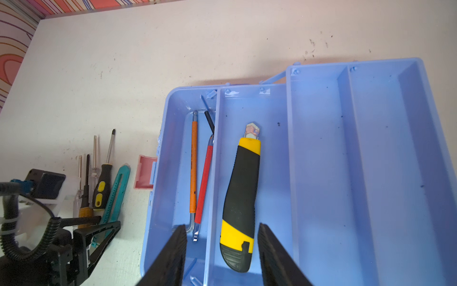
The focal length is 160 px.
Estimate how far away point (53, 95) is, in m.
0.427
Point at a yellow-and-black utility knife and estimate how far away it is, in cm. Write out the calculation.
Pixel: (238, 215)
Endpoints: (225, 195), (255, 198)
Size in the image = sqrt((255 - 225)^2 + (198 - 195)^2) = 30 px
Actual size: about 3.5 cm
Distance from the camera = focal length * actual size / size in the image = 160 * 3.5 / 30 = 18.7 cm
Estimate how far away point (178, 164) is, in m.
0.304
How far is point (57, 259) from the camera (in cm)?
19.4
